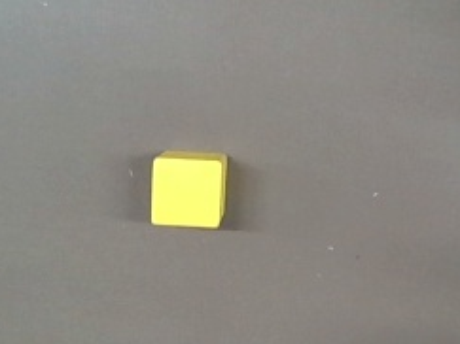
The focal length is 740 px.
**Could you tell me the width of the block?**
Roughly 2.0 inches.

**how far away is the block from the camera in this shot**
20.6 inches.

